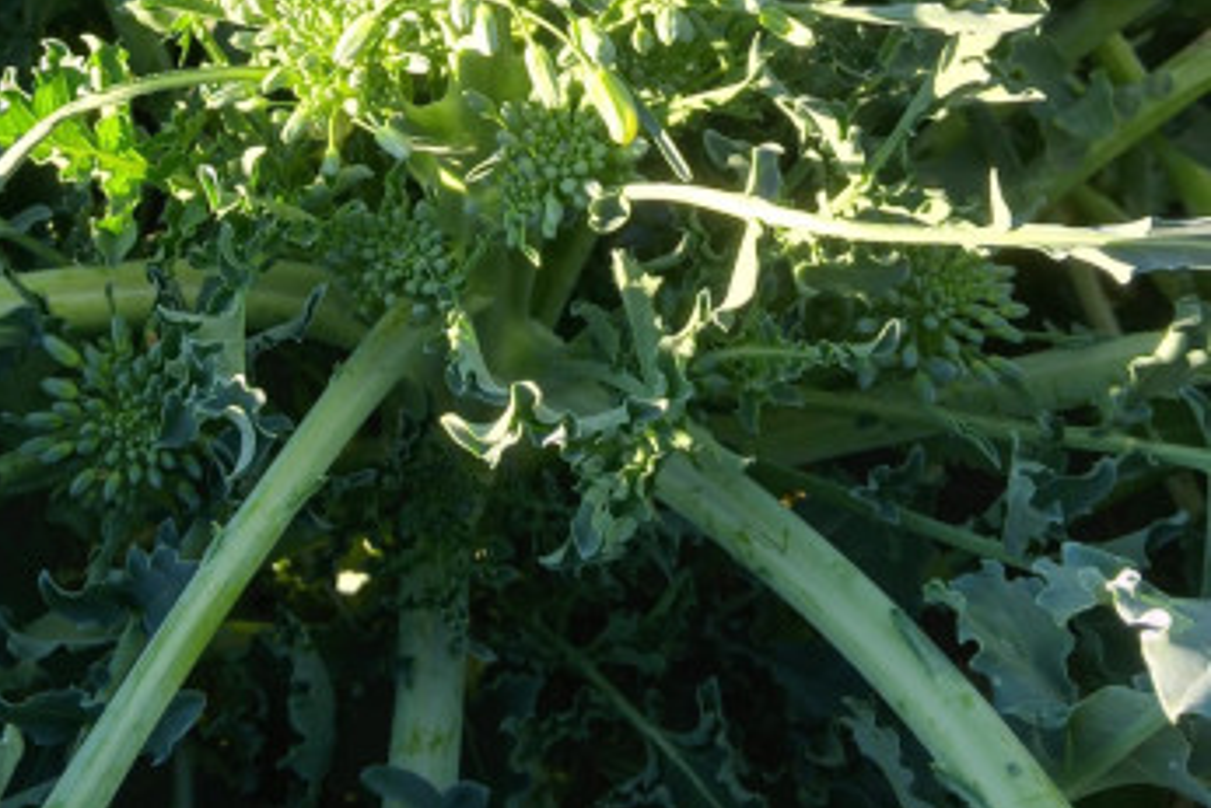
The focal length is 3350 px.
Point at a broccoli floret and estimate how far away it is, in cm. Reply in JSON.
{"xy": [145, 417], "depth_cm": 56.5}
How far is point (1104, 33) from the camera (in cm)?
67.8
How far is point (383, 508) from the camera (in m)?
0.611
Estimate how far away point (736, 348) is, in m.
0.564
